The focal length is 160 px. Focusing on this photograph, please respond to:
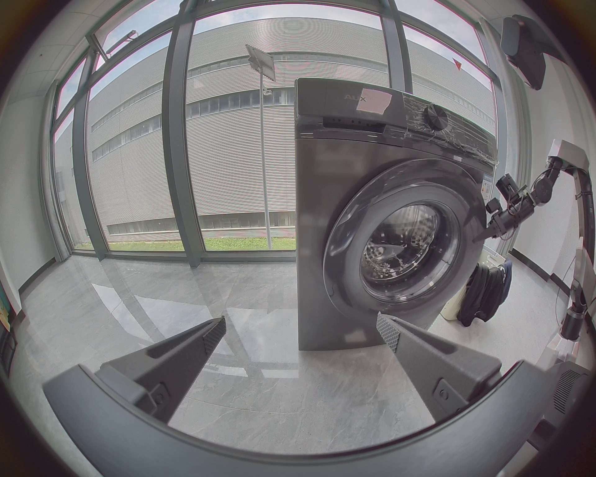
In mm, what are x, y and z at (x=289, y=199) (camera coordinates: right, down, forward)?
(-57, -262, 1075)

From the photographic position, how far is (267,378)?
1.550 feet

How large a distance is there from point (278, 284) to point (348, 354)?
0.558 m

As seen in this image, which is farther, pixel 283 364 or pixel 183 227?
pixel 183 227

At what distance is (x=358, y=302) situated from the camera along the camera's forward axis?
1.345ft

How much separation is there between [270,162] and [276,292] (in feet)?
2.632

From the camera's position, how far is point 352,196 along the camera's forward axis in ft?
1.024

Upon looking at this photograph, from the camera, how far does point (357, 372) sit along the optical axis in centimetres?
47.9

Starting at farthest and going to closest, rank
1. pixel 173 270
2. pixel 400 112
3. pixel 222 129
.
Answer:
pixel 173 270, pixel 222 129, pixel 400 112

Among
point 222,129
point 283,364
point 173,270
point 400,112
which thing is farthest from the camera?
point 173,270

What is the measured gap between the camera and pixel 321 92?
0.225 metres

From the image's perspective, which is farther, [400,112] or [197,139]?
[197,139]

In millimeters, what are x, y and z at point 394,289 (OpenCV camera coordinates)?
(308, 163, 453)

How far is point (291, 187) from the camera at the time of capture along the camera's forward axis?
1039 mm

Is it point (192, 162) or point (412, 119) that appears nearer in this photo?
point (412, 119)

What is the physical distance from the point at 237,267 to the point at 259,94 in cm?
117.6

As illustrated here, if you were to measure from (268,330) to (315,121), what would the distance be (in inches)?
30.63

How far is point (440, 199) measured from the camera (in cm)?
28.3

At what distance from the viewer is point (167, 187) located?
3.181 ft

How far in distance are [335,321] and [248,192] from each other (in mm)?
934

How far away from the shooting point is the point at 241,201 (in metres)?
1.076

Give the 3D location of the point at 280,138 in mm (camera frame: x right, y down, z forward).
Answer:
(-104, -618, 903)

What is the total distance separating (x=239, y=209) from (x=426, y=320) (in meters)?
1.224
